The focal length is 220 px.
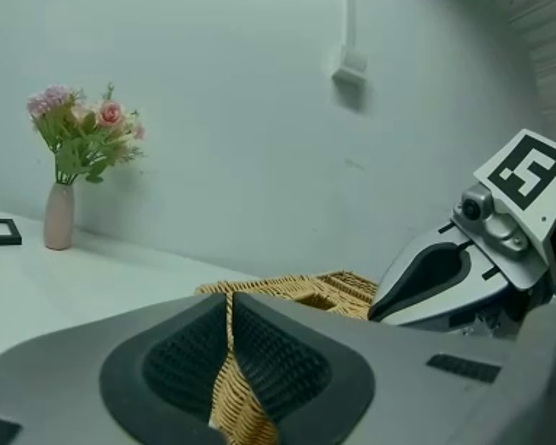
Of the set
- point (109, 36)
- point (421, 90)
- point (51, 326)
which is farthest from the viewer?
point (421, 90)

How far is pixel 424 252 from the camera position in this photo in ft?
0.616

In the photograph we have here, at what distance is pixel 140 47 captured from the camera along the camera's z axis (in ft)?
1.230

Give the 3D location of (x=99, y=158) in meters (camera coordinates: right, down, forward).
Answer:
(-0.344, -0.117, 0.325)

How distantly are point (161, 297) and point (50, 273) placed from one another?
0.619ft

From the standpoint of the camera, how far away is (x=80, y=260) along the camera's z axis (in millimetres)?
307

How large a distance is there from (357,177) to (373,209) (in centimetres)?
11.1

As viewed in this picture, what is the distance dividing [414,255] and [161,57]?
24.89 inches

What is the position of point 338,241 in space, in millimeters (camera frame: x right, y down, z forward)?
(171, 54, 630)

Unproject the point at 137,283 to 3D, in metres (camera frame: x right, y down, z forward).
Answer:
(-0.234, 0.113, 0.326)

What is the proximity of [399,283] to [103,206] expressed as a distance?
1.906ft

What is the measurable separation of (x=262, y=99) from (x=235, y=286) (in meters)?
0.460

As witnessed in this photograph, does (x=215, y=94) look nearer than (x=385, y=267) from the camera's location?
Yes

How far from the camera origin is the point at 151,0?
0.350m

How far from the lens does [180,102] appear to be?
0.438 m

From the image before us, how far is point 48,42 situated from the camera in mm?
274

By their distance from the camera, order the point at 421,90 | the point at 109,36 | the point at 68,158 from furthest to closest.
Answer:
the point at 421,90
the point at 109,36
the point at 68,158

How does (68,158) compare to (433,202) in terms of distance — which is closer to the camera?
(68,158)

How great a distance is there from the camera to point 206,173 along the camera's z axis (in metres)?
0.489

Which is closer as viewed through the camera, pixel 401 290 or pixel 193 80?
pixel 401 290

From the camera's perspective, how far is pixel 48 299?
0.622ft

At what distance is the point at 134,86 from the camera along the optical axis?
0.394 meters

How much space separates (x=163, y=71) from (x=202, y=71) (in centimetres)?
10.0
